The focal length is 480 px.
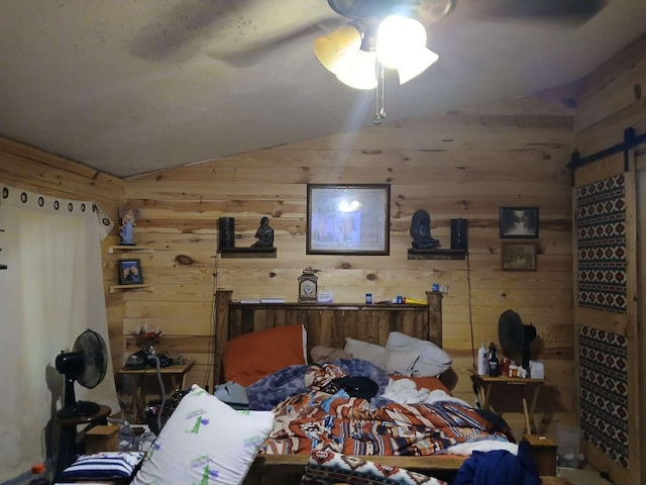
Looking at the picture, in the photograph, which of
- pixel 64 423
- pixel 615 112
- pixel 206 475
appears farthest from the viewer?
pixel 615 112

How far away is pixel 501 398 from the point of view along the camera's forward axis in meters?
3.81

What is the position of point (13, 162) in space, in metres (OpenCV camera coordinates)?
(-1.68, -0.44, 2.60)

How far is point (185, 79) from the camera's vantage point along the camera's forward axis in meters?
2.31

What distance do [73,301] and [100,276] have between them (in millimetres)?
334

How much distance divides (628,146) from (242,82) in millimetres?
2475

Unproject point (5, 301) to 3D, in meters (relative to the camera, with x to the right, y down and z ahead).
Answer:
(-1.66, 0.31, 2.50)

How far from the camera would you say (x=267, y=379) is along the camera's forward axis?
3109 millimetres

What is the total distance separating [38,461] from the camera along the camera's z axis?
2.69m

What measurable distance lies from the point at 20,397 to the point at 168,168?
6.59 feet

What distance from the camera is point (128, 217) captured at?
149 inches

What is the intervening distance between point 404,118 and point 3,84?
284cm

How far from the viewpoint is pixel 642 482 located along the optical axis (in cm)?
294

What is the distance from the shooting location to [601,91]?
352cm

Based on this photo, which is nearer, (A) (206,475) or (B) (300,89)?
(A) (206,475)

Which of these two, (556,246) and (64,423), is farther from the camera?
(556,246)

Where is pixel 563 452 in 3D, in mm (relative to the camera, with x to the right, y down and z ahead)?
(1789, 1557, 3549)

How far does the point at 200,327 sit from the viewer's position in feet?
12.8

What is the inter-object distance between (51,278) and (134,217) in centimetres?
111

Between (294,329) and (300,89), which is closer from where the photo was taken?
(300,89)

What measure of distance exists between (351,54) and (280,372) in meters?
2.09

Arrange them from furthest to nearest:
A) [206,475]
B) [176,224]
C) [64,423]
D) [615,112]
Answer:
[176,224] → [615,112] → [64,423] → [206,475]

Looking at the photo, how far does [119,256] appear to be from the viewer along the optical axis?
12.5 feet
